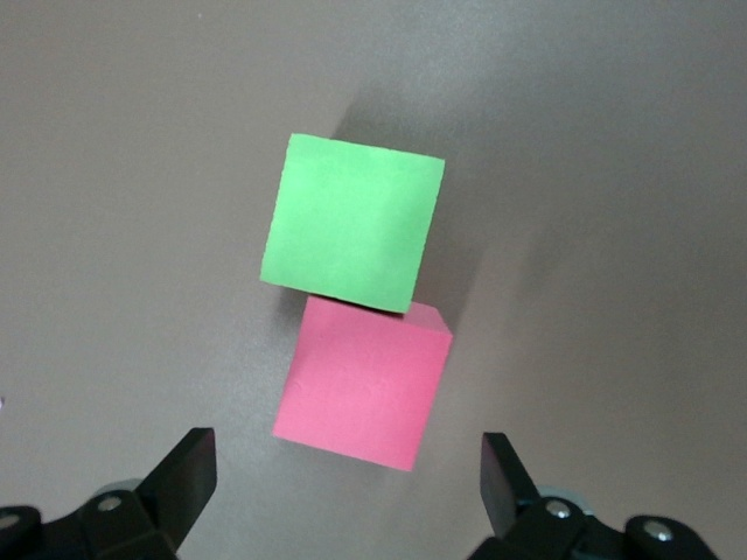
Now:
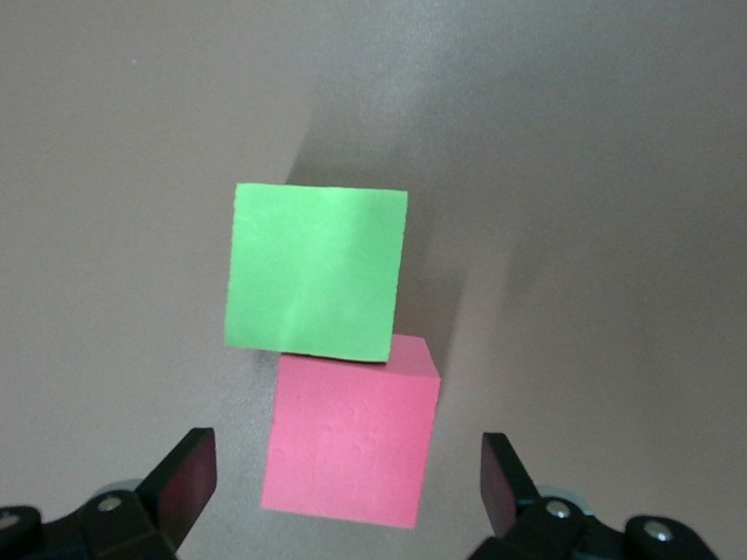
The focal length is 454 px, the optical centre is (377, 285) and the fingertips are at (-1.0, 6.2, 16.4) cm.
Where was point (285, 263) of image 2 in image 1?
[325, 211]
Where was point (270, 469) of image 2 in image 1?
[285, 400]
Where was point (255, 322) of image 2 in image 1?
[290, 262]
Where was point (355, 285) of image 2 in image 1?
[386, 239]
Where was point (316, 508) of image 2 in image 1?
[323, 441]
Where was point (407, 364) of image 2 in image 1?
[423, 320]
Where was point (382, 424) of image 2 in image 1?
[394, 370]
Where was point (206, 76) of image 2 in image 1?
[265, 37]
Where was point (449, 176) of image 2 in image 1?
[479, 159]
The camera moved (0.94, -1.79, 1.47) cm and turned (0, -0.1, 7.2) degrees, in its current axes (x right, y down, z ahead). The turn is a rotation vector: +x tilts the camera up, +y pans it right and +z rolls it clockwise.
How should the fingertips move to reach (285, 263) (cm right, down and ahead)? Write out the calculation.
In image 1: (325, 211)
Lens distortion: small
Without the rotation = (325, 211) rotated by (0, 0.1, -7.2) degrees = (317, 218)
Shift in y = 218 - 263 = -45 px
Pixels from centre = 218 - 285 = -67 px
Depth = (focal length * move down - pixels from centre * move ahead) / shift = (454 * (-1.79) - (-67) * 1.47) / (-45) = (-812.66 - (-98.49)) / (-45) = -714.17 / (-45) = 15.9 cm
Right of the camera = (x - centre x) * depth / focal length = (285 - 377) * 15.9 / 454 = -3.2 cm
Down from the camera = (y - centre y) * depth / focal length = (263 - 285) * 15.9 / 454 = -0.8 cm
Offset = (right, down, depth) - fingertips = (-3.2, -0.8, 15.9) - (-1.0, 6.2, 16.4) = (-2.2, -7.0, -0.5) cm
Between the fingers? no
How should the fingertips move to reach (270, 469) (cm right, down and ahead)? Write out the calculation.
In image 1: (285, 400)
Lens distortion: small
Without the rotation = (285, 400) rotated by (0, 0.1, -7.2) degrees = (301, 411)
Shift in y = 411 - 469 = -58 px
Pixels from centre = 411 - 285 = 126 px
Depth = (focal length * move down - pixels from centre * move ahead) / shift = (454 * (-1.79) - 126 * 1.47) / (-58) = (-812.66 - 185.22) / (-58) = -997.88 / (-58) = 17.2 cm
Right of the camera = (x - centre x) * depth / focal length = (270 - 377) * 17.2 / 454 = -4.1 cm
Down from the camera = (y - centre y) * depth / focal length = (469 - 285) * 17.2 / 454 = 7.0 cm
Offset = (right, down, depth) - fingertips = (-4.1, 7.0, 17.2) - (-1.0, 6.2, 16.4) = (-3.1, 0.8, 0.8) cm
Between the fingers? maybe
